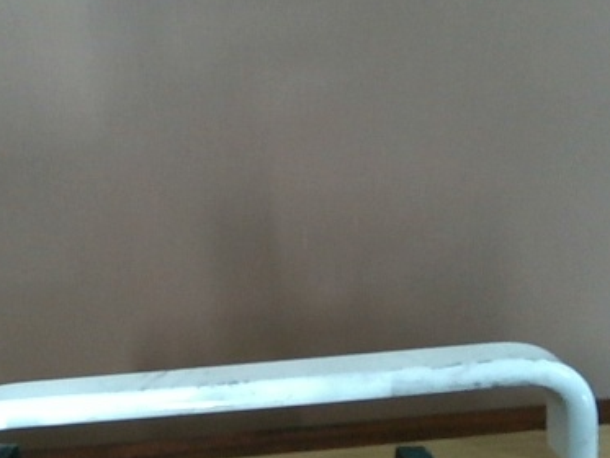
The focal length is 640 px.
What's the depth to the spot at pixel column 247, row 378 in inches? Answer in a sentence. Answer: In this image, the depth of the spot at pixel column 247, row 378 is roughly 7 inches.
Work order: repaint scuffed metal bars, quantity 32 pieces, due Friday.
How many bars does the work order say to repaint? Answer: 32 pieces
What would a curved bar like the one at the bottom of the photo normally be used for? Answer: Gripping or holding onto
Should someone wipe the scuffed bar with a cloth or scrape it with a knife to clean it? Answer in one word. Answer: Cloth
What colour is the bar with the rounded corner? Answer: The bar is white, with some dark scuff marks.
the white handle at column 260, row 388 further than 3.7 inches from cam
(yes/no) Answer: yes
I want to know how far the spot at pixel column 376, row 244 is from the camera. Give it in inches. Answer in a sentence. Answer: Along the camera's viewing axis, the spot at pixel column 376, row 244 is 12 inches out.
